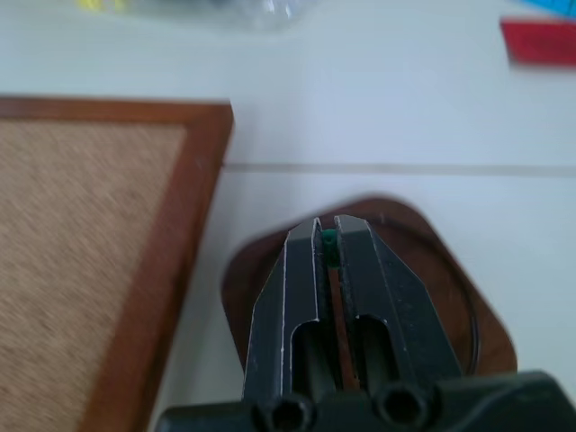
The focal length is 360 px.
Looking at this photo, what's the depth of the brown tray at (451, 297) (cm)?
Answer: 13.8
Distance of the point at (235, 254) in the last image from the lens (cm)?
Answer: 14.4
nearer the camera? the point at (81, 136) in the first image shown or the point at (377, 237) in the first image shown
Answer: point at (377, 237) in the first image shown
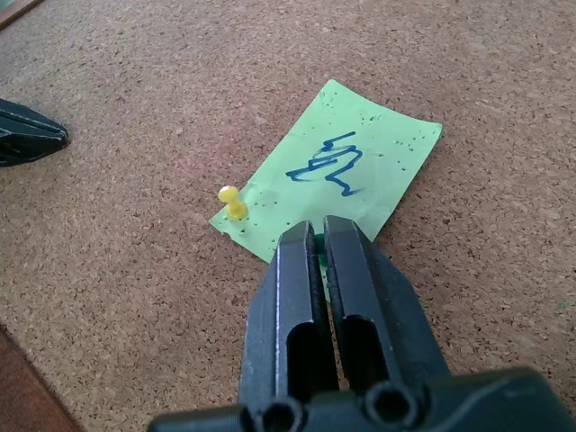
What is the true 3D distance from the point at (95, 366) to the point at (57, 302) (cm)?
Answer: 2.9
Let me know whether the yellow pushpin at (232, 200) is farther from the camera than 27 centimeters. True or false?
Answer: False.
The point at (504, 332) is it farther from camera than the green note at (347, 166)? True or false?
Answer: False.
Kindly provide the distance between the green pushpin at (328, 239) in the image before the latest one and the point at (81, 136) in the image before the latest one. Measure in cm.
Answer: 14.6
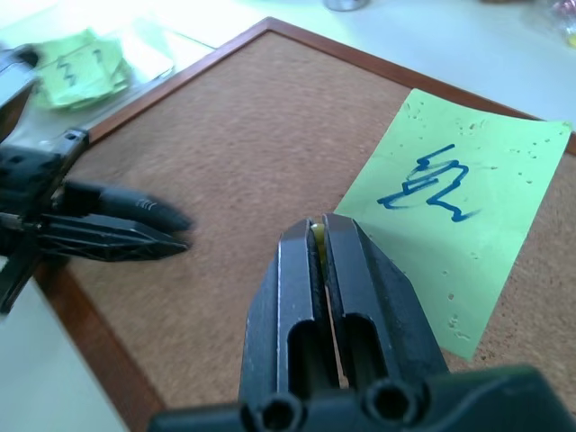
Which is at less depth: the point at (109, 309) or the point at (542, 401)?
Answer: point at (542, 401)
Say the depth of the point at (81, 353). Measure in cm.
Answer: 18.5
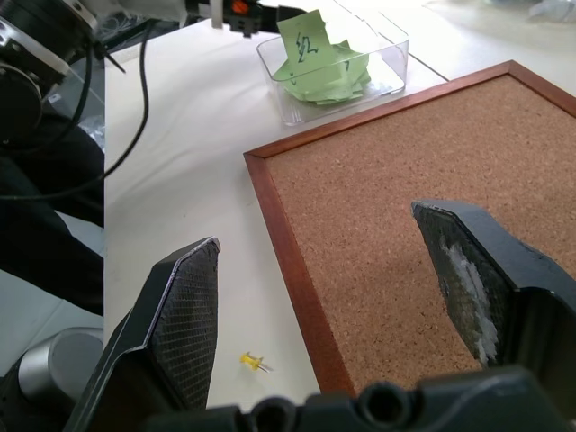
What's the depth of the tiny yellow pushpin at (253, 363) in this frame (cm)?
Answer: 22.6
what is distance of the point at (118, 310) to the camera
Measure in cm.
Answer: 27.3
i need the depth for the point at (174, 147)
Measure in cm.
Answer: 39.8
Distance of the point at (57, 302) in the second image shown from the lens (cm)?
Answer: 12.6
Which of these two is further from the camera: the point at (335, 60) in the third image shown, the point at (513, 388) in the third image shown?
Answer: point at (335, 60) in the third image shown
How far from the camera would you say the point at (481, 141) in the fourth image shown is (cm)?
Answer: 31.0
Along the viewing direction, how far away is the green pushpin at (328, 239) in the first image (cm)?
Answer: 9.1
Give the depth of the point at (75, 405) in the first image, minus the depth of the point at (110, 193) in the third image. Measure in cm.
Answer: -9.5
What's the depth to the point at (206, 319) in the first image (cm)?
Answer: 13.5
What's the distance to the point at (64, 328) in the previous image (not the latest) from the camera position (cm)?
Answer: 19.7
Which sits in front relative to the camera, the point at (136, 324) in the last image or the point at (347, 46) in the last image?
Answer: point at (136, 324) in the last image
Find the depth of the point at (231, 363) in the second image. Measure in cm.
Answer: 10.9
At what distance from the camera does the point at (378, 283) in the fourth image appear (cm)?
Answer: 24.0
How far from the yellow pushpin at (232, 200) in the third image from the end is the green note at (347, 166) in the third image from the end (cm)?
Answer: 4.7
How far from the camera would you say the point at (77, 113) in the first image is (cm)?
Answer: 18.1
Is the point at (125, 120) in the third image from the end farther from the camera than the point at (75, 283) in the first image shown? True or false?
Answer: True.
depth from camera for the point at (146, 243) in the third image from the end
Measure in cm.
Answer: 13.3
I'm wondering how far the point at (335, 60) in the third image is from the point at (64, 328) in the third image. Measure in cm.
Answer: 28.9
